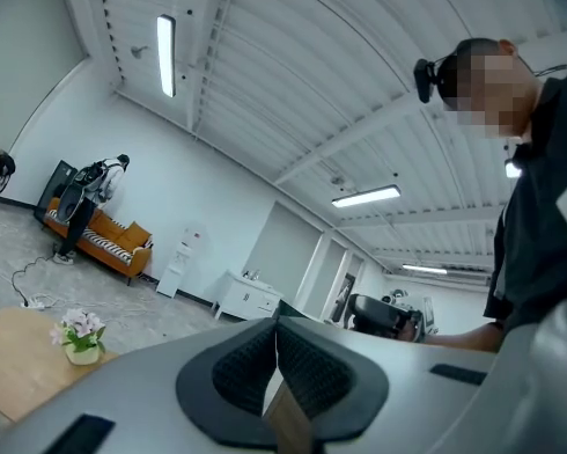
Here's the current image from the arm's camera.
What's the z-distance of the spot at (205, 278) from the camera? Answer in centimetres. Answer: The depth is 294.7 cm.
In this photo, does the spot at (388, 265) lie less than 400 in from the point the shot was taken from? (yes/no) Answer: yes
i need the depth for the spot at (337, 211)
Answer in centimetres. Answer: Approximately 394.6 cm.
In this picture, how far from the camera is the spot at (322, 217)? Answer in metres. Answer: Approximately 4.063 m.
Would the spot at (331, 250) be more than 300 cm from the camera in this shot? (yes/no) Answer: yes
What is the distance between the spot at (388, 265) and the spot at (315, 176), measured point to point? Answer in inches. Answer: roughly 165.1 in
